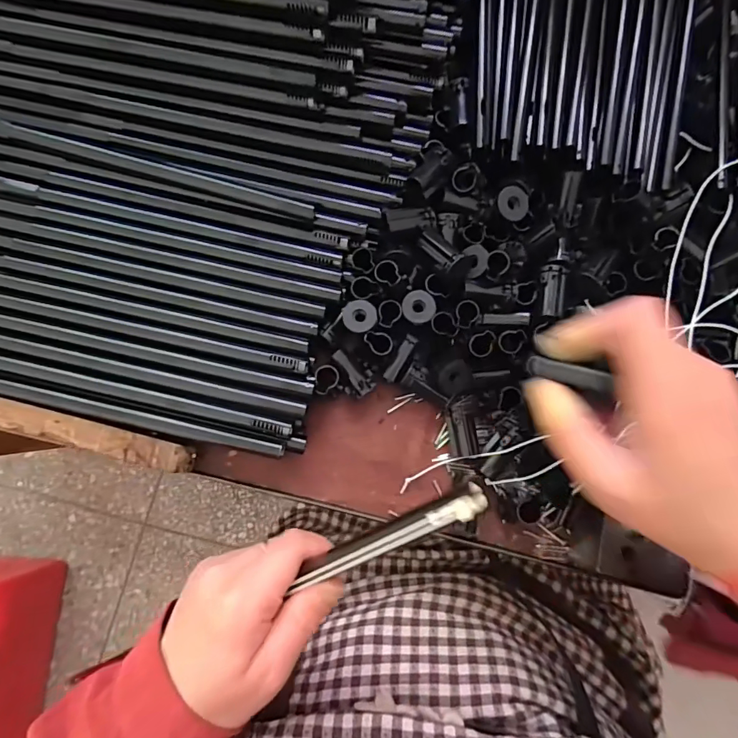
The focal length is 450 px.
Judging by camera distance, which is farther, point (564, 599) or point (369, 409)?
point (564, 599)

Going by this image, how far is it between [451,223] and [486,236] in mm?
26

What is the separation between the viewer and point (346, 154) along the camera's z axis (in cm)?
30.9

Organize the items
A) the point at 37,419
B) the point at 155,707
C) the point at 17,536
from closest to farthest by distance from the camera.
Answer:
1. the point at 155,707
2. the point at 37,419
3. the point at 17,536

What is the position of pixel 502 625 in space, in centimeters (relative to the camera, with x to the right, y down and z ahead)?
(9.9, 19.1, 33.8)

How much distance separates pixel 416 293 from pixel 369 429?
0.322ft

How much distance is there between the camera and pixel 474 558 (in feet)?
1.22

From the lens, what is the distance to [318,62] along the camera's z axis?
10.98 inches

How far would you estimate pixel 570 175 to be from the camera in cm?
29.2

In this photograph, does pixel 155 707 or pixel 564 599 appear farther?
pixel 564 599

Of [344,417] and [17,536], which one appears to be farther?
[17,536]

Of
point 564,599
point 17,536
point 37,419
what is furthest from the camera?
point 17,536

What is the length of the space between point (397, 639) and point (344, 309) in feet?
0.75

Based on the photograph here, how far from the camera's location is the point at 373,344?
0.29 m

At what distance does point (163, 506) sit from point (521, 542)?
2.930 ft

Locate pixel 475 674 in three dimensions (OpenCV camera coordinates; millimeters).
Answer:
(69, 199, 295)

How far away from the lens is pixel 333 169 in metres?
0.31

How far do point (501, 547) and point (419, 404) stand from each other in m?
0.11

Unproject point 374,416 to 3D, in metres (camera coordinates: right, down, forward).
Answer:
(0.004, 0.033, 0.317)

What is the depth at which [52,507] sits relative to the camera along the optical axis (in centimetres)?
98.2

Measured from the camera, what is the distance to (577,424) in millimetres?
200

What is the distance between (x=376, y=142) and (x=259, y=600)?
29.7cm

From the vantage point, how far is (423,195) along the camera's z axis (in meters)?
0.29
